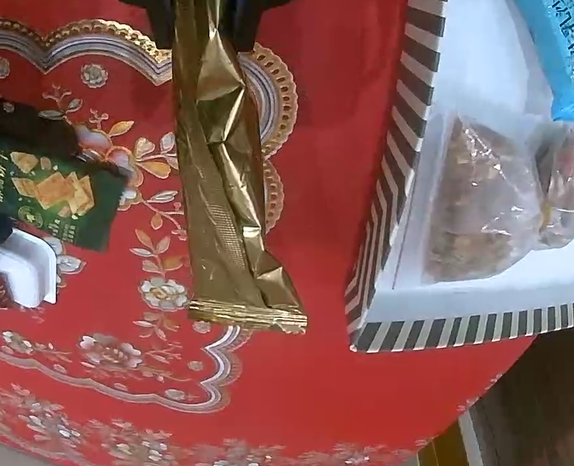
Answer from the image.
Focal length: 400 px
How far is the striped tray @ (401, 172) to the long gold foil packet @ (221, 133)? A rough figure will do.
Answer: 67 millimetres
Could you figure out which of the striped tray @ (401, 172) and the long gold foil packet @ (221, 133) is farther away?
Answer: the striped tray
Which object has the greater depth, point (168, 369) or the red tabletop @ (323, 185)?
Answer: point (168, 369)
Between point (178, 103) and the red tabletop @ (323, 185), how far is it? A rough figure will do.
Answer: 86 millimetres
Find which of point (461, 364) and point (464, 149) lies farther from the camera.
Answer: point (461, 364)
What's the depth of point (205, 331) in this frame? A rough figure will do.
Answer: 234 millimetres
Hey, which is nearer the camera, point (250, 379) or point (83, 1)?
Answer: point (83, 1)
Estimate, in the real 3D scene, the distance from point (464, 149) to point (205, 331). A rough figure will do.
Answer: 172 millimetres
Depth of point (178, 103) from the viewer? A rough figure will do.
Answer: 105 millimetres
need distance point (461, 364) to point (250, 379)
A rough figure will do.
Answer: 154 millimetres
